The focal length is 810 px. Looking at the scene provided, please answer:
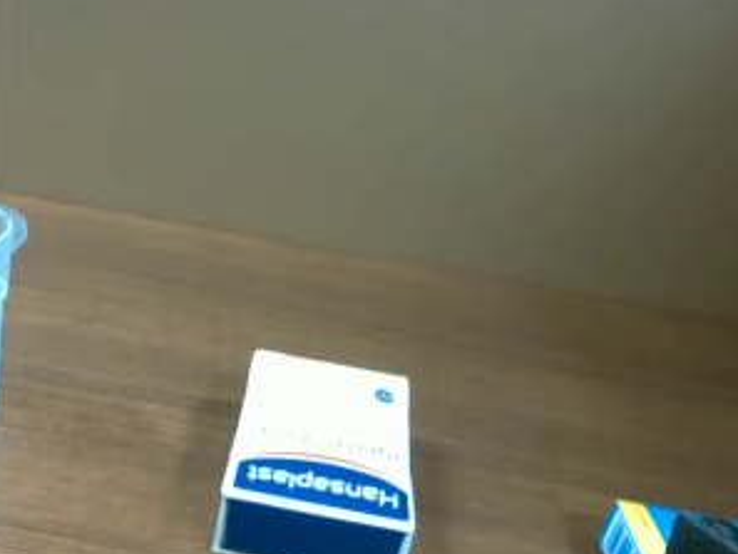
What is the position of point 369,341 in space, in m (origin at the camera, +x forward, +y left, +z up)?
(0.526, 0.001, -0.042)

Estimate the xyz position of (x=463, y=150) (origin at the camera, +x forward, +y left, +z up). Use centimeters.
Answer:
(60.4, -6.9, 9.4)

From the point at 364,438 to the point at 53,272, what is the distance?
0.871 feet

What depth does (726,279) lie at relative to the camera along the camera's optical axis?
0.670 m

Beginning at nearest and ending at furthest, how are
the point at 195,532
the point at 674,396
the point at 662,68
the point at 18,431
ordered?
1. the point at 195,532
2. the point at 18,431
3. the point at 674,396
4. the point at 662,68

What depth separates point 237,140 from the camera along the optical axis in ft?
1.936

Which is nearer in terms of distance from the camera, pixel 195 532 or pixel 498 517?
pixel 195 532

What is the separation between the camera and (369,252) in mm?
640

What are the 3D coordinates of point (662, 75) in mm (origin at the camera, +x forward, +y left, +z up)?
(587, -207, 143)

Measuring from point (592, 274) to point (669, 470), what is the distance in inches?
8.72

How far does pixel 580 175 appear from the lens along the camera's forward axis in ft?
2.034

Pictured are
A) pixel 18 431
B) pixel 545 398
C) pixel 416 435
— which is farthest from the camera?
pixel 545 398

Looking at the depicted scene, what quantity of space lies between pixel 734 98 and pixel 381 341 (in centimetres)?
31.4

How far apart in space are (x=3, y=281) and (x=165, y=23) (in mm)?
275

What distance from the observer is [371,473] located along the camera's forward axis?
344 millimetres

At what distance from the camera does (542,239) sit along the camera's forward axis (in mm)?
644

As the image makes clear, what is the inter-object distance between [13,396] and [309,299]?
217 millimetres

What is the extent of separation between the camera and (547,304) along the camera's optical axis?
632 mm

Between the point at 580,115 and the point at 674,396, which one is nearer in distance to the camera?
the point at 674,396

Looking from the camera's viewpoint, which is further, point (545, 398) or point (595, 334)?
point (595, 334)

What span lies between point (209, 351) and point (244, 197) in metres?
0.175

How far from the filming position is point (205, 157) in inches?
23.43

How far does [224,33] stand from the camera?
553 millimetres
